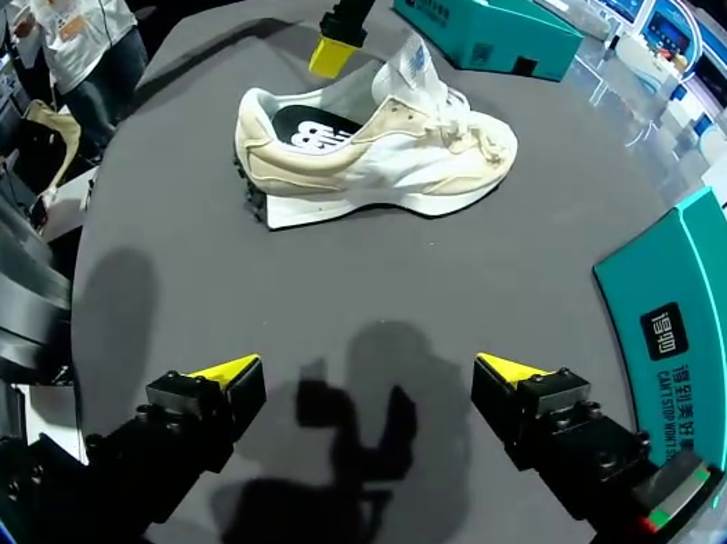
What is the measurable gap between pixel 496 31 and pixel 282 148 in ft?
1.481

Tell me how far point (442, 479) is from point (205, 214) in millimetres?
337

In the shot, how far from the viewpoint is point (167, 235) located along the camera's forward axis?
0.258 metres

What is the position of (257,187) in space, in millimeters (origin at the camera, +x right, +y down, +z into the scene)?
(-90, -71, 230)

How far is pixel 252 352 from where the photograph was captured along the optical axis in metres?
0.225

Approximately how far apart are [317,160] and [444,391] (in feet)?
0.684

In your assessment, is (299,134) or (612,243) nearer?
(299,134)

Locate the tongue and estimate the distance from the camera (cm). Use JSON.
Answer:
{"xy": [413, 69], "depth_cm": 16.6}

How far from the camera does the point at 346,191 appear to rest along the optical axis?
244 mm

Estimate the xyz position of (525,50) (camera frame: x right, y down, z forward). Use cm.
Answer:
(31.0, -41.6, 37.1)

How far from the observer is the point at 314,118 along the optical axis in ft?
0.743

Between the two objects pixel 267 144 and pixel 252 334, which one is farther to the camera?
pixel 252 334

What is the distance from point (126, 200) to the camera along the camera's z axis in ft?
0.887

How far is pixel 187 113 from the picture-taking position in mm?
331

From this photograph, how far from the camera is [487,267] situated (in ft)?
0.877

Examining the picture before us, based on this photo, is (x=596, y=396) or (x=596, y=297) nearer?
(x=596, y=396)

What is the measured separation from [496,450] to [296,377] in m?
0.185

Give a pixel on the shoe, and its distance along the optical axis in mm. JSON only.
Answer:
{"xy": [376, 145], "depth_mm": 203}

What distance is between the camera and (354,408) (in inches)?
8.46
